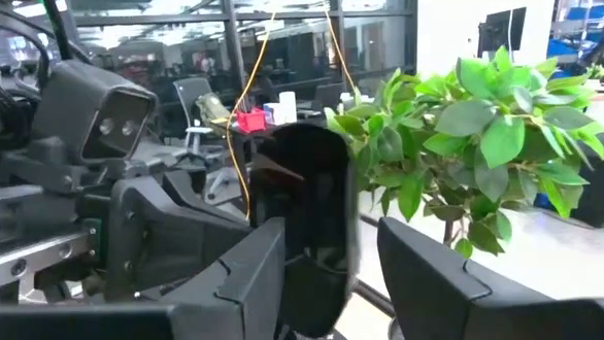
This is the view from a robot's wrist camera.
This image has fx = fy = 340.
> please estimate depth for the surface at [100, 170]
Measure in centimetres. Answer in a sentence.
It's about 18.3 centimetres away.
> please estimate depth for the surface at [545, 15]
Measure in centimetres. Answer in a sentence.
It's about 426.8 centimetres away.
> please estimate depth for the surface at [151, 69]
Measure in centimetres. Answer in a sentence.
It's about 325.4 centimetres away.
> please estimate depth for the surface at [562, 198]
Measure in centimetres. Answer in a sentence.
It's about 25.9 centimetres away.
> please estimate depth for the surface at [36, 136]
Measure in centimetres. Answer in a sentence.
It's about 17.6 centimetres away.
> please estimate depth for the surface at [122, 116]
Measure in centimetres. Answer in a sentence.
It's about 18.8 centimetres away.
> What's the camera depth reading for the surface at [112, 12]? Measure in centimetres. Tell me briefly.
Roughly 304.0 centimetres from the viewpoint.
